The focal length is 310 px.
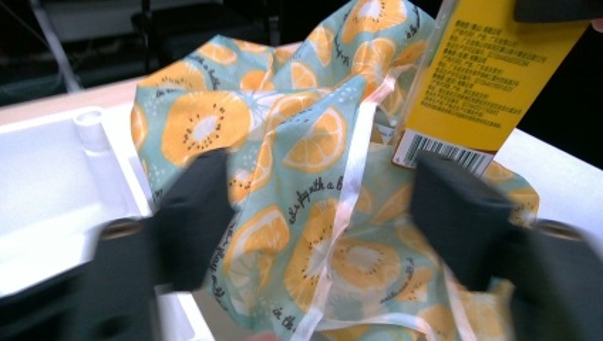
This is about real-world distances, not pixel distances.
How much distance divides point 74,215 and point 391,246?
0.230 m

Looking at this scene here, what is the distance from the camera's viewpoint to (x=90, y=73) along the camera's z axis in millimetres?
1536

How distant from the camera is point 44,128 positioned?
0.635 ft

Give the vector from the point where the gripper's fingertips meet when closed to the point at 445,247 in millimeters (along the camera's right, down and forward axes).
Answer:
(27, 14, -32)

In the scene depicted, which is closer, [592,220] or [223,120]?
[223,120]

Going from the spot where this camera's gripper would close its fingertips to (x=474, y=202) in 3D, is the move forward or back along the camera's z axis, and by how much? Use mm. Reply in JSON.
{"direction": "back", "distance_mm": 43}

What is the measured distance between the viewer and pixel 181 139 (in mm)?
167

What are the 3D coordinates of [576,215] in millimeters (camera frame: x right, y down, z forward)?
(262, 43, 289)

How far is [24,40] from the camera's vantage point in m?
1.443

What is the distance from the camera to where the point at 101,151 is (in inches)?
8.18

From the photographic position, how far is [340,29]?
0.664 ft

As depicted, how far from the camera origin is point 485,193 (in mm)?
72

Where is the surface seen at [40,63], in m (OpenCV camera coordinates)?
(-1.320, -0.543, 1.553)

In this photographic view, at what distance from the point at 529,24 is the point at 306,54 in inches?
5.39

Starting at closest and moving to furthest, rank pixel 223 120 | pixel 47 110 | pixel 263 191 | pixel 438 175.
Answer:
1. pixel 438 175
2. pixel 263 191
3. pixel 223 120
4. pixel 47 110

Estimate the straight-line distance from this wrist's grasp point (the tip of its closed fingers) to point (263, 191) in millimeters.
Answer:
36

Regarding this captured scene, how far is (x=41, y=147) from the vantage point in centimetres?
19.8

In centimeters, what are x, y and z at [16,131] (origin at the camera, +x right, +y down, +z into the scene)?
(-17.3, -2.3, 18.7)

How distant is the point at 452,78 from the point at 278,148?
7.5 cm

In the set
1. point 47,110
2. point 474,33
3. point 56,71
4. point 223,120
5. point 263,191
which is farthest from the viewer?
point 56,71

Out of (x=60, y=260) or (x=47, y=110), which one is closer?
(x=60, y=260)

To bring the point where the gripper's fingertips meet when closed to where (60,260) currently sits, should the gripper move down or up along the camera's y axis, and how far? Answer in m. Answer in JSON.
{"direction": "down", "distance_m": 0.056}

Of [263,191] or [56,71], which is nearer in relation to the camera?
[263,191]

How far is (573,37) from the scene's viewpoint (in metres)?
0.099

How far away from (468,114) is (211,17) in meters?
1.209

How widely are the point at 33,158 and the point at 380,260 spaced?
22.9cm

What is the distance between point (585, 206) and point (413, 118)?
0.948 ft
